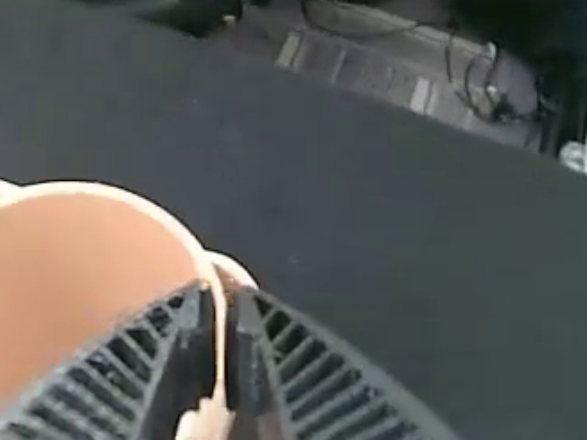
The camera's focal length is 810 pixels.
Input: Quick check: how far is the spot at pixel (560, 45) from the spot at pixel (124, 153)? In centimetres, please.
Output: Around 94.7 cm
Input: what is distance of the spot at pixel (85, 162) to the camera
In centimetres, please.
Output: Around 37.3 cm
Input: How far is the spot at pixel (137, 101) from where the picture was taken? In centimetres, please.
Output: Around 38.9 cm
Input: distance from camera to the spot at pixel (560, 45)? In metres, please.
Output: Around 1.169 m
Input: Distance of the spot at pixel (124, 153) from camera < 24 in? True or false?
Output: True
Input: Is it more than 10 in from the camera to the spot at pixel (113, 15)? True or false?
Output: True
